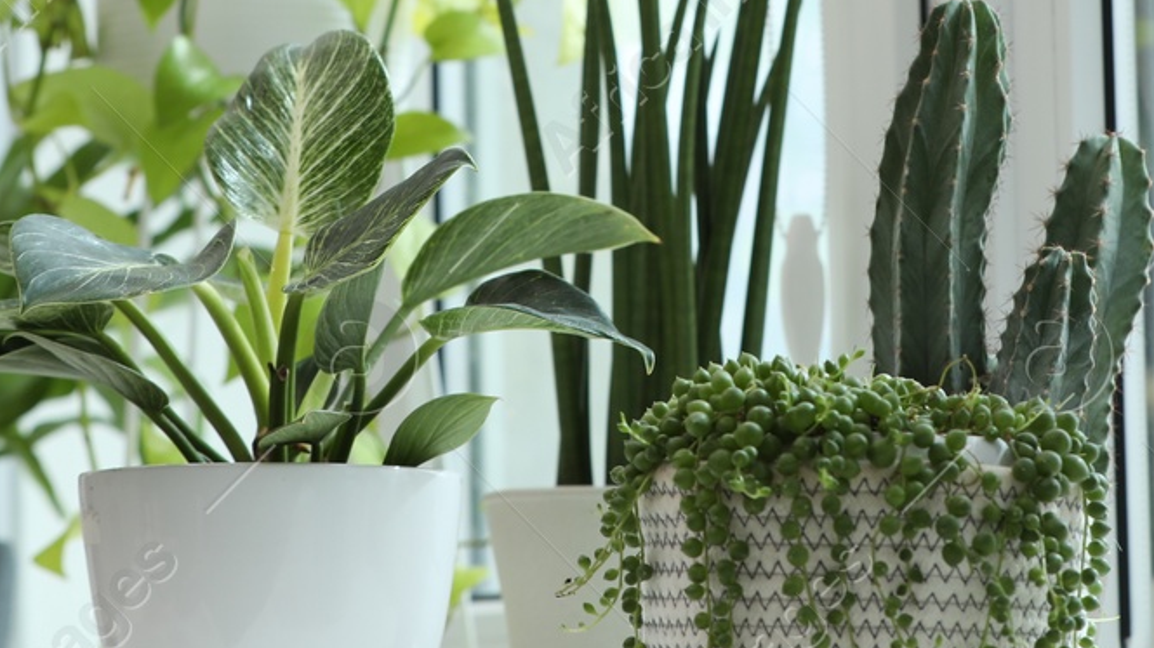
Work out how far the string of pearls plant is from the camera's viewpoint.
Answer: Approximately 1.29 metres.
Work out how far the spot at x=1040, y=447 is from the camera's viewpoint.
Answer: Approximately 1.31 metres.
Work out how far the spot at x=303, y=548 is from the camera's viewpoint.
Answer: Approximately 1.41 metres.
Work out how far the spot at x=294, y=388 is from the camera's viewpoint.
Answer: Approximately 1.47 metres.
